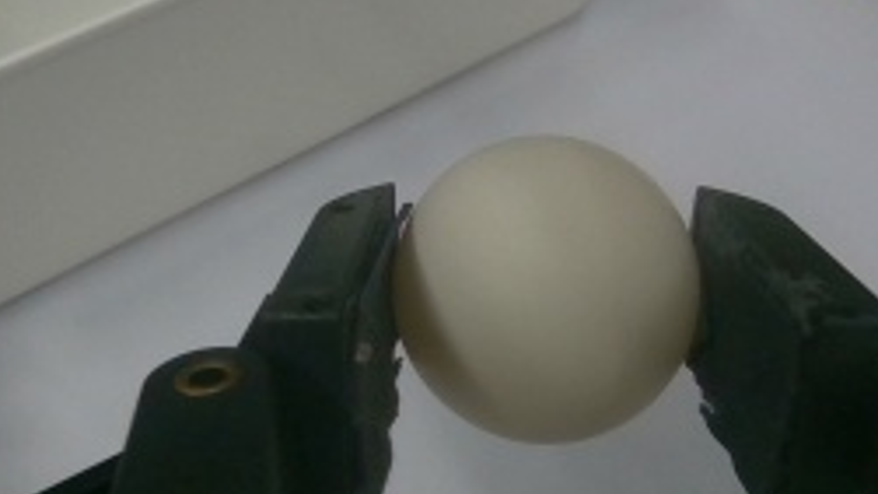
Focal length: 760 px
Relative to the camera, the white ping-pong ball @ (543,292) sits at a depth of 8.9 cm.
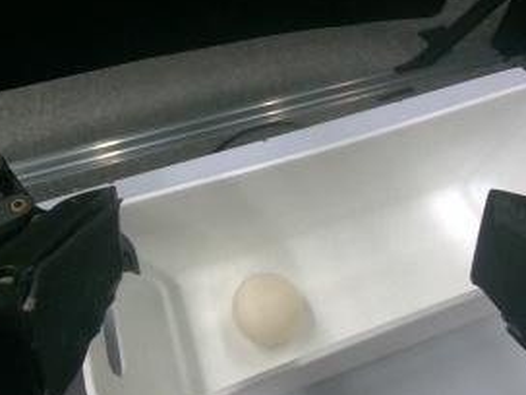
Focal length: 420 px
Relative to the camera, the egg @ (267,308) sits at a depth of 26.6 cm.
